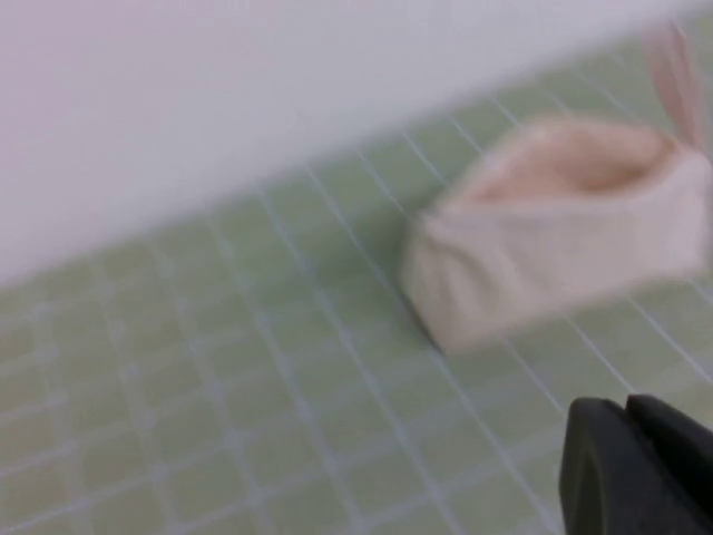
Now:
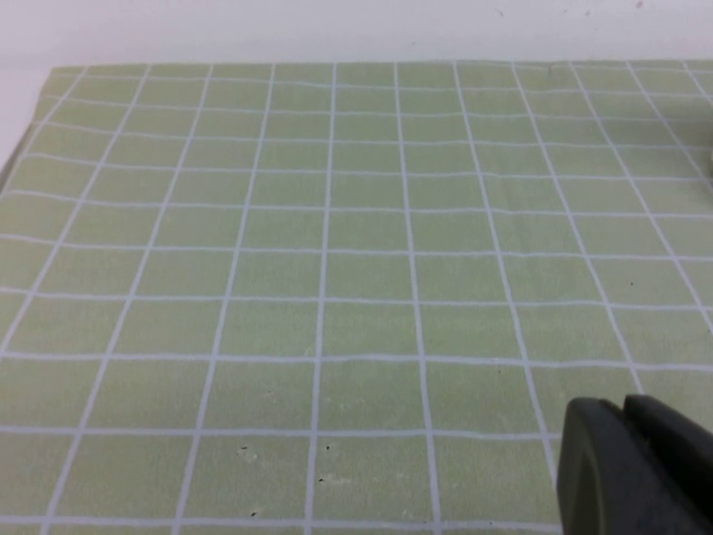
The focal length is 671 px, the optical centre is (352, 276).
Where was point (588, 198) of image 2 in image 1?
[317, 379]
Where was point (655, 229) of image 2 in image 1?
[378, 397]
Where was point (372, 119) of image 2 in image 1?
[94, 344]
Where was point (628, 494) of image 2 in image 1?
on the gripper
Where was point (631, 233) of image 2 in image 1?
[359, 411]
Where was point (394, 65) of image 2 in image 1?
[103, 252]
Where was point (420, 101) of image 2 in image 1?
[139, 299]
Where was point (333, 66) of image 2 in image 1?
[38, 276]
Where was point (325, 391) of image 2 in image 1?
out of view
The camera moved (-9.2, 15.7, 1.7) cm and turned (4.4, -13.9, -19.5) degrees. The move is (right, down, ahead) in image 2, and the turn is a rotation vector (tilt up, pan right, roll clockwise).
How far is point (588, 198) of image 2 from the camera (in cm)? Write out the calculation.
Match in image 1: (317, 379)
Lens distortion: small
Corrected for the turn = (317, 379) rotated by (-4.4, 13.9, 19.5) degrees = (436, 443)
Shift in y = 443 − 198 = 245 px
Pixels from centre = 443 − 276 = 167 px
Depth = (focal length × move down − pixels from centre × move ahead) / shift = (671 × 15.7 − 167 × 1.7) / 245 = (10534.7 − 283.9) / 245 = 10250.8 / 245 = 41.8 cm
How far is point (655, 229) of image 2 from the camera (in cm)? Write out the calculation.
Match in image 1: (378, 397)
Lens distortion: small
Corrected for the turn = (378, 397) rotated by (-4.4, 13.9, 19.5) degrees = (491, 485)
Shift in y = 485 − 229 = 256 px
Pixels from centre = 485 − 276 = 209 px
Depth = (focal length × move down − pixels from centre × move ahead) / shift = (671 × 15.7 − 209 × 1.7) / 256 = (10534.7 − 355.3) / 256 = 10179.4 / 256 = 39.8 cm
